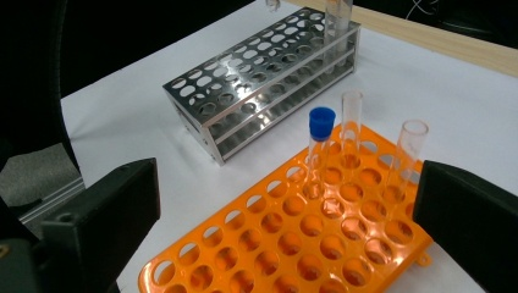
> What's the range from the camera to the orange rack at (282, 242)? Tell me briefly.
Roughly 20.6 centimetres.
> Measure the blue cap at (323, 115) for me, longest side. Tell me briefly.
Best guess, 2.1 centimetres.
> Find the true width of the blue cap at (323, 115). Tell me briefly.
Best guess: 1.4 centimetres.
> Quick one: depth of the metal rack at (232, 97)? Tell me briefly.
The metal rack at (232, 97) sits about 29.1 centimetres away.
